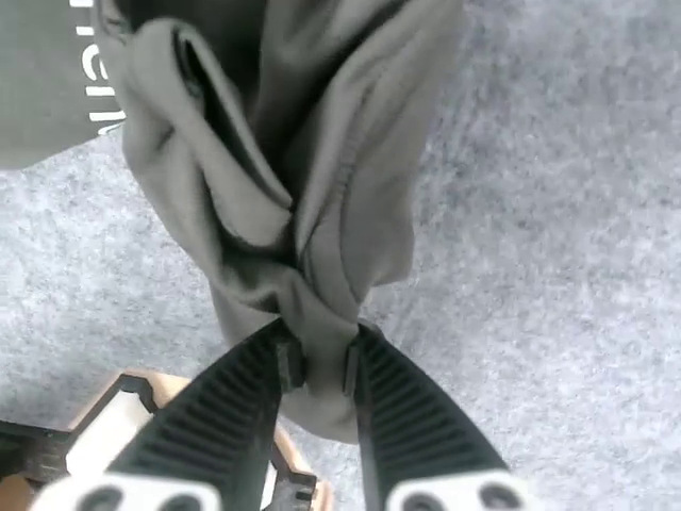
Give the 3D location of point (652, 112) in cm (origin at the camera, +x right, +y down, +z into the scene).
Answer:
(10.8, -5.2, 17.3)

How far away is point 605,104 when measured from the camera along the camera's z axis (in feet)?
0.57

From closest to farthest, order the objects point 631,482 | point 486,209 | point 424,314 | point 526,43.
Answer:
point 526,43
point 486,209
point 424,314
point 631,482

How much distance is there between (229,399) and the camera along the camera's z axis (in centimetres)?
9.8

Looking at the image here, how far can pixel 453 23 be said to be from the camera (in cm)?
15.4

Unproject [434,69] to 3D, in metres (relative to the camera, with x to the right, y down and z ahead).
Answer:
(0.027, -0.060, 0.155)

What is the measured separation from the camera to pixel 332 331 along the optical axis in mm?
129

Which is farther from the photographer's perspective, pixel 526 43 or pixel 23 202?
pixel 23 202

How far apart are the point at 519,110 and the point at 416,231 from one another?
59 millimetres

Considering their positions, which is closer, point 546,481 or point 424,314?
point 424,314

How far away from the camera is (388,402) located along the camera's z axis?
0.332ft

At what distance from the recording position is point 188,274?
21.1cm

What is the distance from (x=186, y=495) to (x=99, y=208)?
158 mm

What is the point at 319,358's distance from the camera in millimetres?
131

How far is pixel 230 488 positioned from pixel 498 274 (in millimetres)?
153

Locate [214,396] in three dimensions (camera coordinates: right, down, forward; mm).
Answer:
(-28, 29, 98)

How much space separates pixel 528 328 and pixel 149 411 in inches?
7.50

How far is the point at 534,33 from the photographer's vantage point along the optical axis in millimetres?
163

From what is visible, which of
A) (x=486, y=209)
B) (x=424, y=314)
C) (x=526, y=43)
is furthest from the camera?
(x=424, y=314)

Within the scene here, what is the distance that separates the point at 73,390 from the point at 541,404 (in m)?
0.23

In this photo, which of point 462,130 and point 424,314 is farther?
point 424,314

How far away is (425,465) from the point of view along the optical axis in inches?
3.31

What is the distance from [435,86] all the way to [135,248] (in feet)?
0.46
